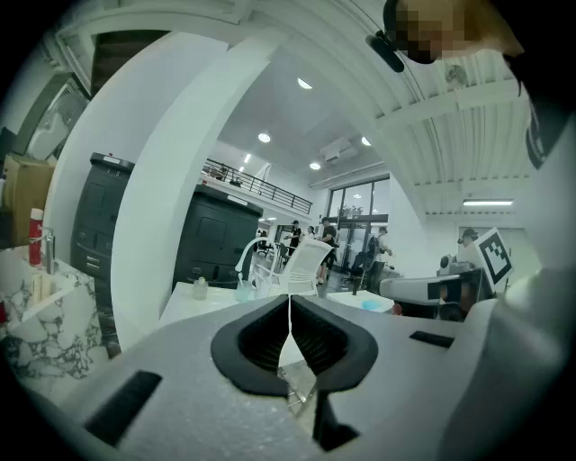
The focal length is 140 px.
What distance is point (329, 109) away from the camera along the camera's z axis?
3493mm

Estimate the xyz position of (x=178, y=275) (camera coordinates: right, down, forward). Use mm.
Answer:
(-598, 264, 600)

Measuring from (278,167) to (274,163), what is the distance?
53.2cm

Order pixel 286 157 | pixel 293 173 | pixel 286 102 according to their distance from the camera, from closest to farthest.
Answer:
pixel 286 102 → pixel 286 157 → pixel 293 173

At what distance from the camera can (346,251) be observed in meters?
5.538

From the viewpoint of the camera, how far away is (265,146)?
215.59 inches

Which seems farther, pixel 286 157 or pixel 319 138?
pixel 286 157

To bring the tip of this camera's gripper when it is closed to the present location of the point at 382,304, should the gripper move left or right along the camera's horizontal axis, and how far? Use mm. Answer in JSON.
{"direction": "right", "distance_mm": 825}

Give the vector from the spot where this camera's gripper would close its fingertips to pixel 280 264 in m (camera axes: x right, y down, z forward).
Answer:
(-0.252, 1.099, 4.074)

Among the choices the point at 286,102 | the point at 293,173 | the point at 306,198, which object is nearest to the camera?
the point at 286,102

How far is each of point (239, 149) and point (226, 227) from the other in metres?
6.127

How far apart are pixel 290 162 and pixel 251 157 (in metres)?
1.884

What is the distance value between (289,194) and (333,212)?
2.560 metres

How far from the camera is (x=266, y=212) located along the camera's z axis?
6.658 meters

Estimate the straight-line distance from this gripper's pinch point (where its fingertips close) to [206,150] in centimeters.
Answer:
71.6

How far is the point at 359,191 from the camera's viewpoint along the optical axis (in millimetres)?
6106

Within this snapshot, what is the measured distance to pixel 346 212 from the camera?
6430 millimetres

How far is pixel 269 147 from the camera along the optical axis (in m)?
5.541

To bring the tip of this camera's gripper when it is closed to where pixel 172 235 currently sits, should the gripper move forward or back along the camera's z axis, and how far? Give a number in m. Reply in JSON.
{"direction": "forward", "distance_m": 0.316}

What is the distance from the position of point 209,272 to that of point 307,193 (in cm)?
769.7

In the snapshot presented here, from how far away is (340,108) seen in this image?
1.279 meters

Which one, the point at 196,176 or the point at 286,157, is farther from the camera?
the point at 286,157

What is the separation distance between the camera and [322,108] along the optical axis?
352.2 centimetres

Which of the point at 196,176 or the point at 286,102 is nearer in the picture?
the point at 196,176

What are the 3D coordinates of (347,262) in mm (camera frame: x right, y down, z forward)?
(2460, 1429, 5224)

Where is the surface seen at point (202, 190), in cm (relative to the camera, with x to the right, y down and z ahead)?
(-45.5, -20.0, 64.2)

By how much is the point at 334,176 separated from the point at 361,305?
6.875 m
